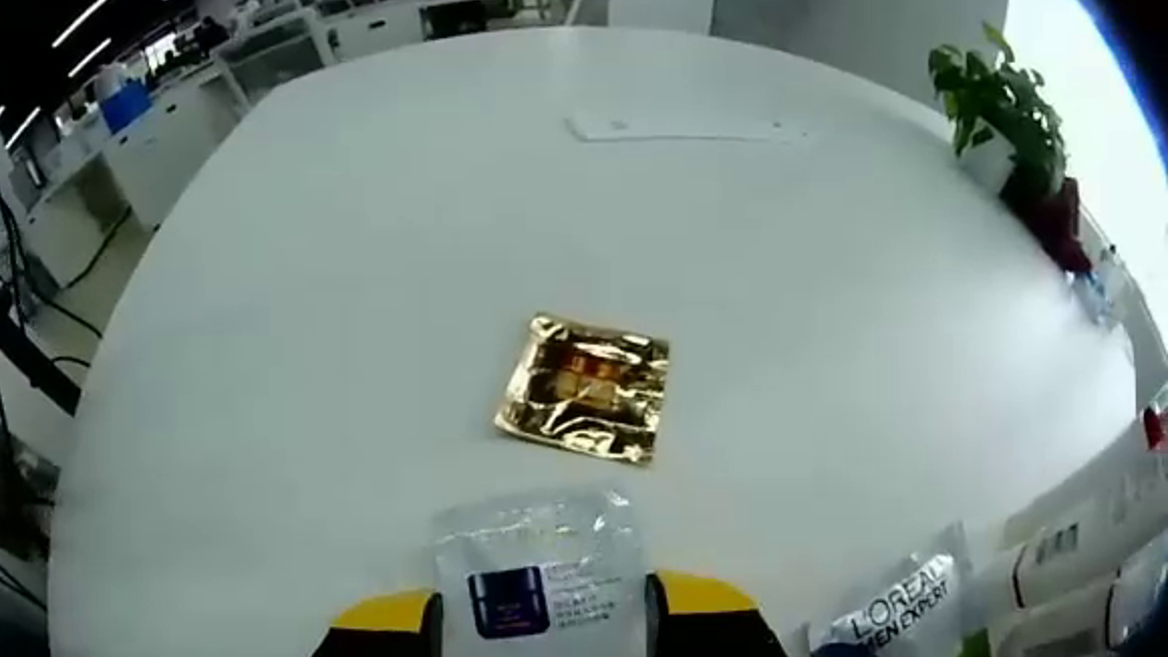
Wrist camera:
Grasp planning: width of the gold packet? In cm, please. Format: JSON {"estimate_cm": 6.4}
